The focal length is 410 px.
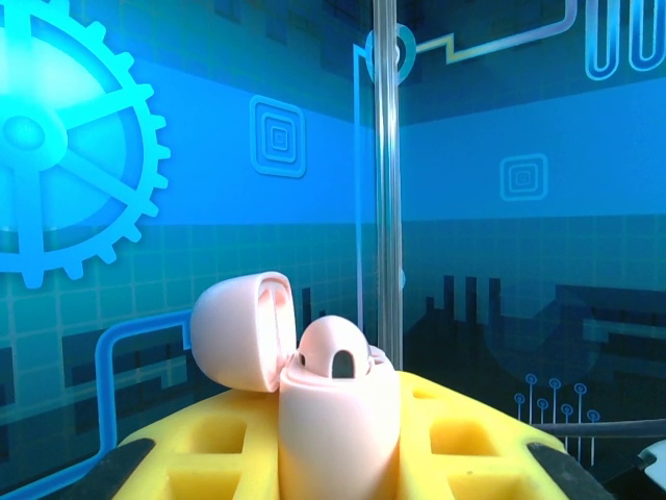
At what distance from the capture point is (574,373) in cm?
64.8

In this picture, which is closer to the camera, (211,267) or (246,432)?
(246,432)

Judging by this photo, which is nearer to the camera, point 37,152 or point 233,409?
point 233,409

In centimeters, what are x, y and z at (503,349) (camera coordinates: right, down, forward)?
(30.3, 17.8, 71.8)

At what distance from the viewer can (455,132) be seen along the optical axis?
74.6cm

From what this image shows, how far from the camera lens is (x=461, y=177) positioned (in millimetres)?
745

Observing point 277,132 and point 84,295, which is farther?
point 277,132

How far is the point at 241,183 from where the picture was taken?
0.574m

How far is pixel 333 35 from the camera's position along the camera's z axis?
723mm

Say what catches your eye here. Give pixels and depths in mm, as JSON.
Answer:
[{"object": "open pink case", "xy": [338, 418], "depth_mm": 58}]

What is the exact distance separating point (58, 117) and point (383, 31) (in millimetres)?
626

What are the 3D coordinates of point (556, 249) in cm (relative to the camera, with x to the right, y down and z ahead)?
(36.3, 0.0, 65.5)

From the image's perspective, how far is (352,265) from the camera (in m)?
0.774

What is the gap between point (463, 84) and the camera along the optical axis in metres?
0.730

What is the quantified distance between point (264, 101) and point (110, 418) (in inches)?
18.11

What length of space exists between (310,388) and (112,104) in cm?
48.2

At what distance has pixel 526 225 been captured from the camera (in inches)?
26.84

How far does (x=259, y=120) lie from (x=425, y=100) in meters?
0.352
